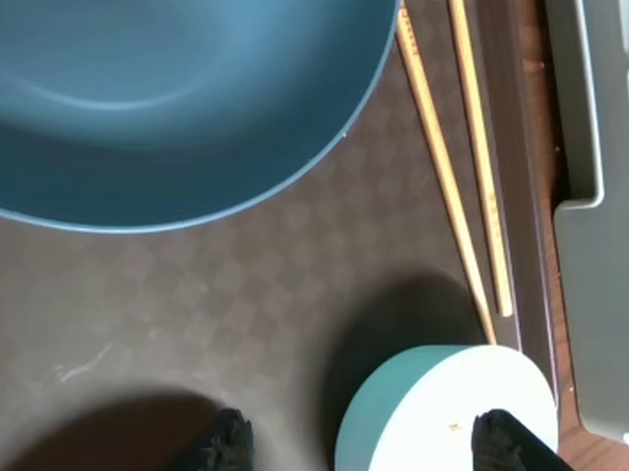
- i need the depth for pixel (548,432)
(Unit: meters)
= 0.283
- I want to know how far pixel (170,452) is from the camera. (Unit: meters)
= 0.241
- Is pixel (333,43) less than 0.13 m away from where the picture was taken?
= no
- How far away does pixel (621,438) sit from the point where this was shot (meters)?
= 0.352
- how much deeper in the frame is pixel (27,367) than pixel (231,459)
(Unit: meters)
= 0.131
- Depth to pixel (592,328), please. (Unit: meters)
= 0.341
